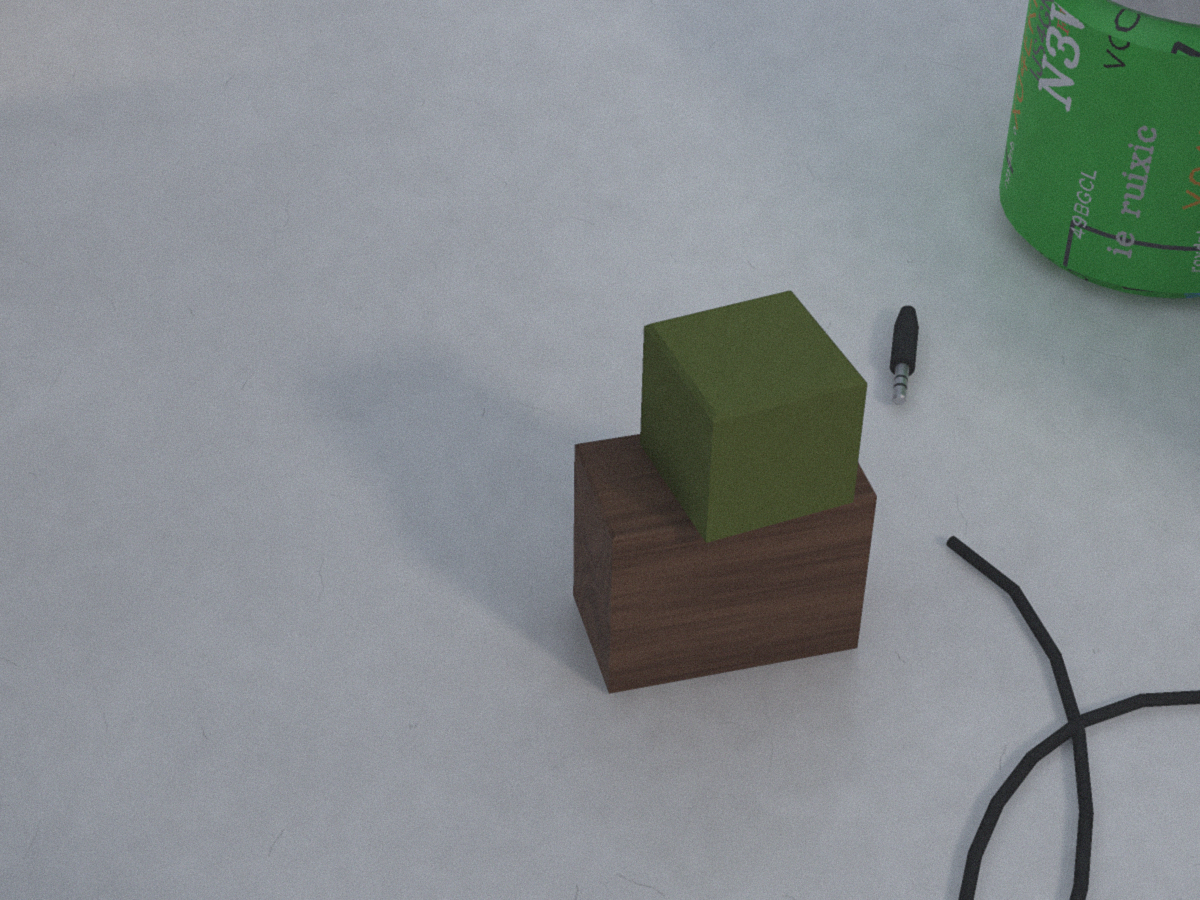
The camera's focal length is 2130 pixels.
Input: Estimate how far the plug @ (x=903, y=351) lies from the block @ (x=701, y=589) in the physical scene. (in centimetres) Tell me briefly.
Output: About 12.6 cm apart.
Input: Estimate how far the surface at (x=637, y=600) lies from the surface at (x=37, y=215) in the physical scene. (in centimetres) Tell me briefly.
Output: About 24.8 cm apart.
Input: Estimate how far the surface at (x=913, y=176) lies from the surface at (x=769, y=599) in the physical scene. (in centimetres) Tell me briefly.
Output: About 20.9 cm apart.
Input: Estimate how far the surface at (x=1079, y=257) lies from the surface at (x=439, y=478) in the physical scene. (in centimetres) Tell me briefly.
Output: About 18.7 cm apart.
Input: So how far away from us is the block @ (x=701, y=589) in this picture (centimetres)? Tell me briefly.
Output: Roughly 44.8 cm from the viewpoint.
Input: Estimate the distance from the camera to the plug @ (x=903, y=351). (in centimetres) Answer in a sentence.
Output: It's roughly 54.6 cm from the lens.
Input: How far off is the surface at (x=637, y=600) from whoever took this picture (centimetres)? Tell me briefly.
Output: Around 44.5 cm.
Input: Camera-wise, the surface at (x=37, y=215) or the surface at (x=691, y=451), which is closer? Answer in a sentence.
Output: The surface at (x=691, y=451) is the nearer one.
